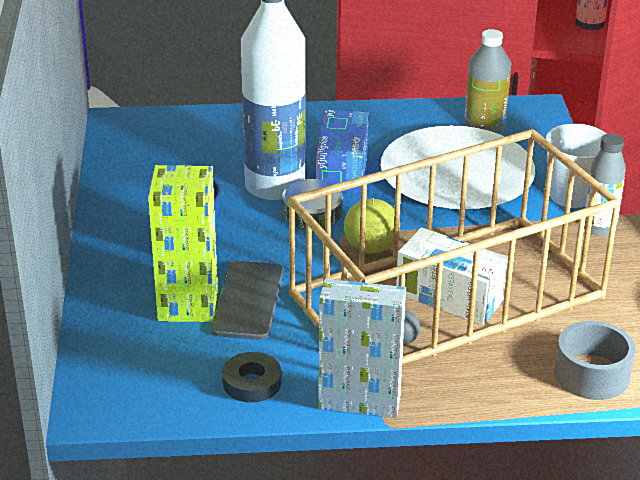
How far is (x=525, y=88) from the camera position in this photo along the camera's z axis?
2.981 metres

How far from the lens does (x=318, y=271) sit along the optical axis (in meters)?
1.899

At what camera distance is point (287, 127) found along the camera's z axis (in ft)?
6.471

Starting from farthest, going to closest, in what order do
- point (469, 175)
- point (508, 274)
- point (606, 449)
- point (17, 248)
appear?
1. point (606, 449)
2. point (469, 175)
3. point (508, 274)
4. point (17, 248)

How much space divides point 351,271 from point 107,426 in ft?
1.104

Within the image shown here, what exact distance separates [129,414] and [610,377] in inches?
22.37

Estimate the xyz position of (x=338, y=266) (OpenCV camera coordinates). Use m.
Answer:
(0.025, 0.036, 1.909)

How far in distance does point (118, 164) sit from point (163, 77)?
217.3 centimetres

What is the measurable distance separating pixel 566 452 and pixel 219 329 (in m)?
1.378

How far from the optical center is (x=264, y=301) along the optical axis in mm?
1832

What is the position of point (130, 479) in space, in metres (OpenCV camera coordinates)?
(-0.385, 0.487, 2.889)

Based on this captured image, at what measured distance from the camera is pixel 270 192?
2.031 m

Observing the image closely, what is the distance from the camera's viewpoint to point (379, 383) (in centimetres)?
164.0

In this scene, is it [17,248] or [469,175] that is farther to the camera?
[469,175]

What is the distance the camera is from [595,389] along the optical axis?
1685 mm

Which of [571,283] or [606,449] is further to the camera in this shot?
[606,449]

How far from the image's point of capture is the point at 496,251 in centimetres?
193.8

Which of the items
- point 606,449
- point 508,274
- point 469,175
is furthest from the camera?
point 606,449

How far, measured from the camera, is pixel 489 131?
2.160m

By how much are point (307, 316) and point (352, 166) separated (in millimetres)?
296

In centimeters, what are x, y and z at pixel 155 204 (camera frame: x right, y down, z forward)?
(-19.8, -4.3, 170.6)

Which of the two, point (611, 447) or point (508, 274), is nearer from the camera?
point (508, 274)

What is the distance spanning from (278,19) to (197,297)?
0.396 metres
